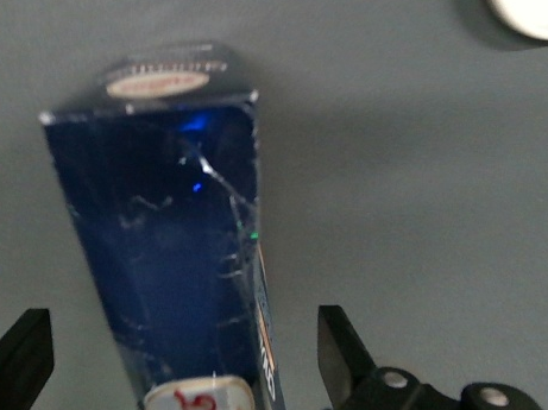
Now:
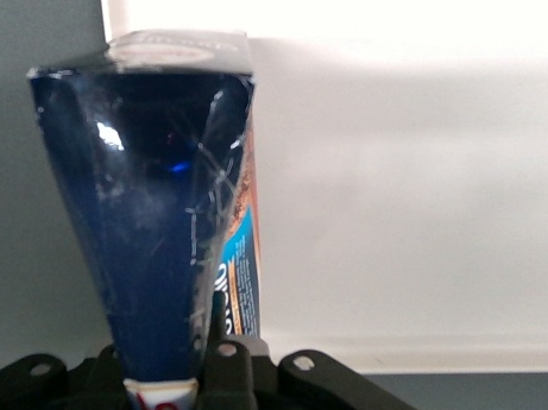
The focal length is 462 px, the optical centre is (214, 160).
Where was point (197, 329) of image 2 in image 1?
on the gripper
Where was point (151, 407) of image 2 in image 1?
moved
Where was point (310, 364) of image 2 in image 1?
on the gripper
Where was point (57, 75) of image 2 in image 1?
on the gripper
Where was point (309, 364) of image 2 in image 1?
on the gripper
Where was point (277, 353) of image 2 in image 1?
out of view
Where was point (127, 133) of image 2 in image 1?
moved
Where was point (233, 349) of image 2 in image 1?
on the gripper
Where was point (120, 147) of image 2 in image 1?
moved
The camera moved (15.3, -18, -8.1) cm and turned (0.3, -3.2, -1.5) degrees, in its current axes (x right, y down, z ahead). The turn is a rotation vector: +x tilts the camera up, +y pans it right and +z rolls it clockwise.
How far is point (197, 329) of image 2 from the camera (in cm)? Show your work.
Same point in image 1: it moves with the camera, so can't triangulate
Depth: about 9.2 cm
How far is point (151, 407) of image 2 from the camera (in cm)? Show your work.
Same point in image 1: it moved, so can't triangulate
Depth: about 9.4 cm
